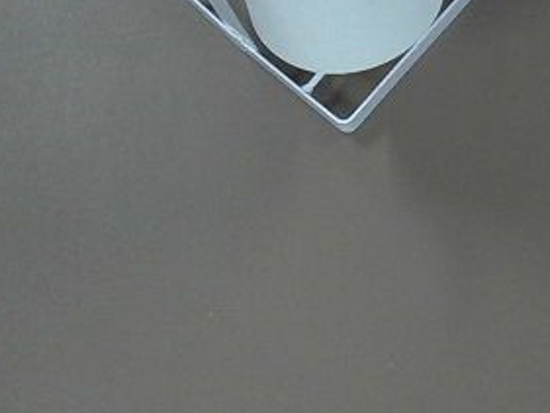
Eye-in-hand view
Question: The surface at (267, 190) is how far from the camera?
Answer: Roughly 0.432m from the viewpoint.

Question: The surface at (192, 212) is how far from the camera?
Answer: Roughly 0.438m from the viewpoint.

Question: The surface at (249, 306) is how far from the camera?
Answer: Roughly 0.421m from the viewpoint.

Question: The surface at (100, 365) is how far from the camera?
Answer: Roughly 0.431m from the viewpoint.

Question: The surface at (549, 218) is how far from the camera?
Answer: Roughly 0.398m from the viewpoint.

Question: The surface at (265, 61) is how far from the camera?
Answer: Roughly 0.438m from the viewpoint.

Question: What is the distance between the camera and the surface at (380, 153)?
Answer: 0.423m, roughly.

